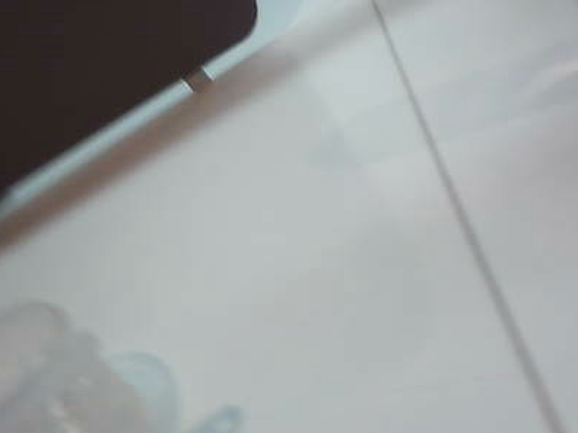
Q: Using depth, how far is point 453,395 from point 548,341? Answer in millimetres.
A: Around 41 mm.
Q: How far is point 548,341 from where the picture was taken? Answer in millimetres.
A: Around 263 mm.
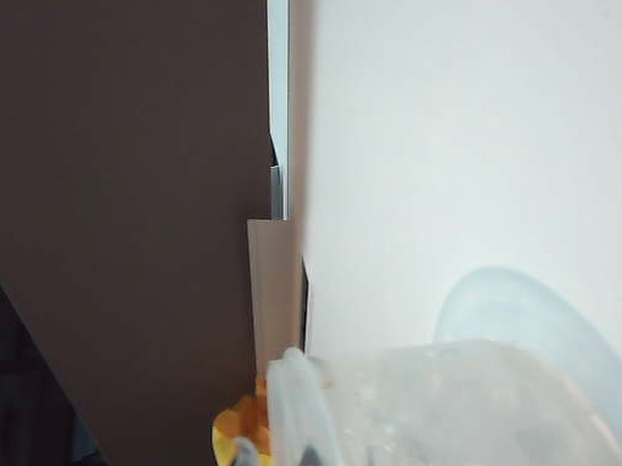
Q: Using depth, how far is point 146,71 from point 205,304? Answer in millimetres.
A: Around 348 mm.
Q: How far is point 43,46 from where the picture was taken? Answer in millimetres.
A: Around 471 mm.
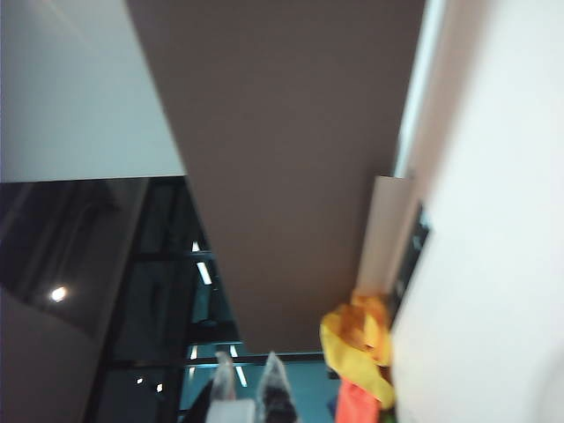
Q: Using depth, how far is point 263,21 from point 103,169? Answer in millimetres.
A: Around 1848 mm.
Q: How far is point 376,14 from where the picture was taken? Answer in millimetres.
A: Around 424 mm.
